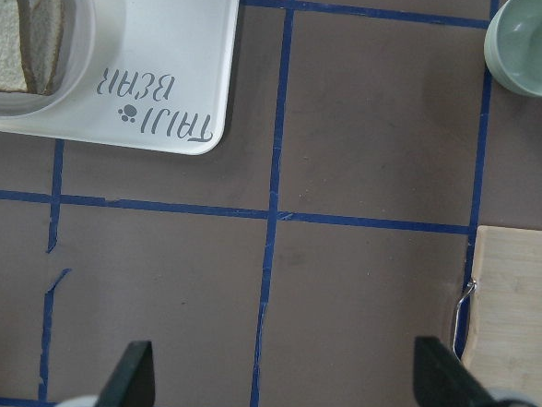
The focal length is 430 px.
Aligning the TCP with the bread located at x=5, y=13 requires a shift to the left.
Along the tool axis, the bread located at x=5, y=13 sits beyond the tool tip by 271 millimetres.
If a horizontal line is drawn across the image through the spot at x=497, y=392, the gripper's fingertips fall above it.
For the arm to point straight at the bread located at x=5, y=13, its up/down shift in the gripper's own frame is 202 millimetres up.
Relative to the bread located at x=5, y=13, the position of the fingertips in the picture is lower.
